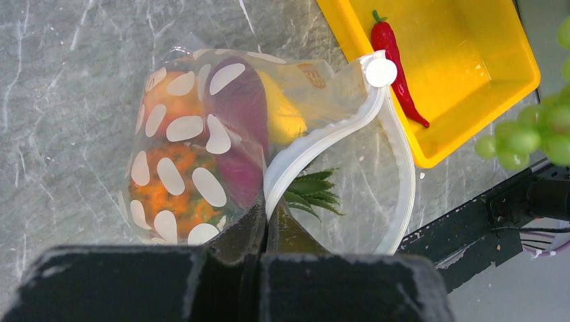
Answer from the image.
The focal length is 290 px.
How much distance separates the camera from pixel x=507, y=140, in centimetres? Answer: 21.2 cm.
I want to know how far pixel x=507, y=140 is from pixel x=530, y=125. I need it in centimetres. Answer: 1.7 cm.
Determine the distance from pixel x=91, y=36 to pixel x=306, y=306. I need it in centimetres. Answer: 37.3 cm.
how far is it pixel x=390, y=40 to pixel x=124, y=140
I need it in centimetres. Answer: 34.5 cm.
What is the distance between the camera and pixel x=530, y=125, in centimetres? Answer: 20.1 cm.
Is pixel x=48, y=94 further back in the scene than pixel x=306, y=306? Return a boolean. Answer: True
50 cm: is pixel x=91, y=36 farther than that from the camera? Return a boolean. Answer: False
